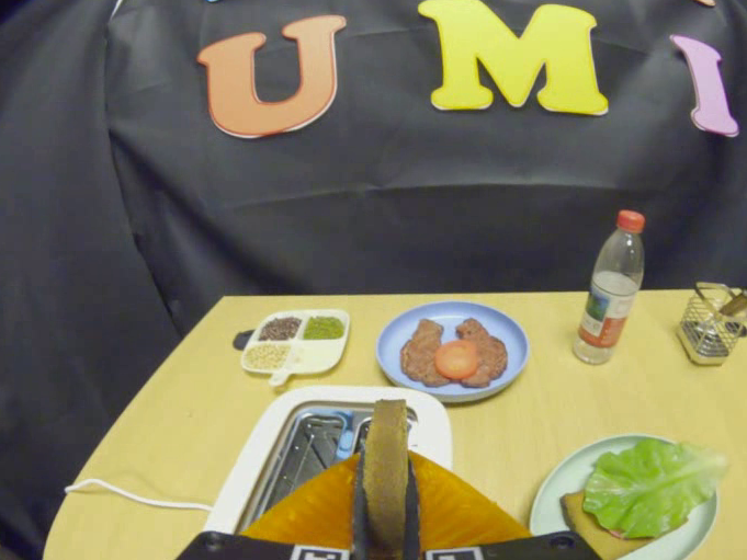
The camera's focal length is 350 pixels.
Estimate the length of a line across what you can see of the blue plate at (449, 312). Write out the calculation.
Physical size ≈ 21.8 cm
Edges: (376, 352), (528, 352)
Size in the image = 528 - 376 = 152 px
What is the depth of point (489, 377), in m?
0.437
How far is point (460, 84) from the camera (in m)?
0.569
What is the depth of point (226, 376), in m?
0.493
